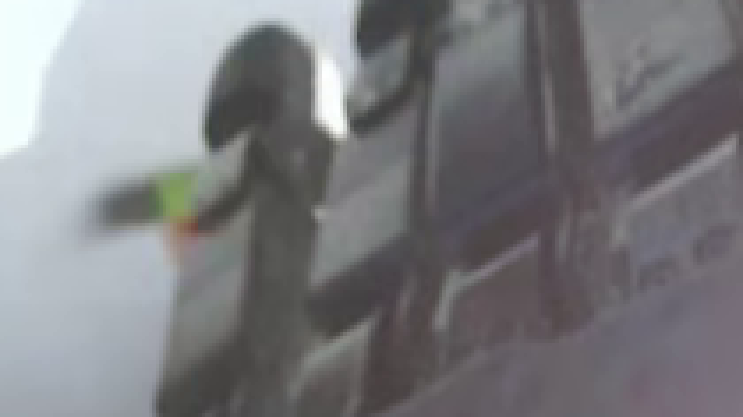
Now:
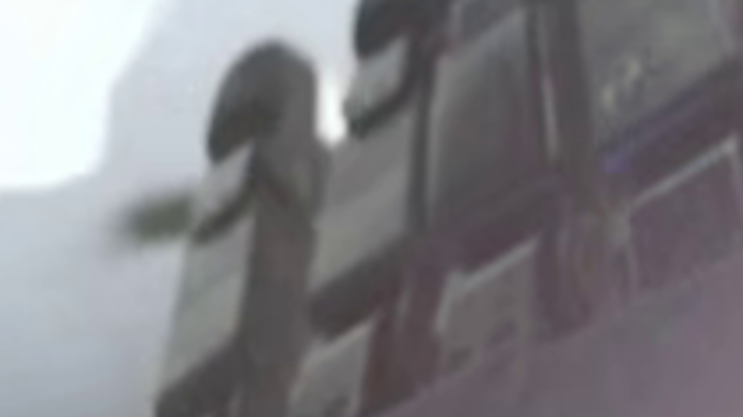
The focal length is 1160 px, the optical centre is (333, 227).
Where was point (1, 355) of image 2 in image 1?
out of view
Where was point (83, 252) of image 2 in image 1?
[60, 240]
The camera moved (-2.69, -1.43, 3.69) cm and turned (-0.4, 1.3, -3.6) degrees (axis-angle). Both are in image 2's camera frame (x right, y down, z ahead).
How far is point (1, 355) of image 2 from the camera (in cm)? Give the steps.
In image 1: out of view, so can't triangulate
Depth by eye: about 44.8 cm
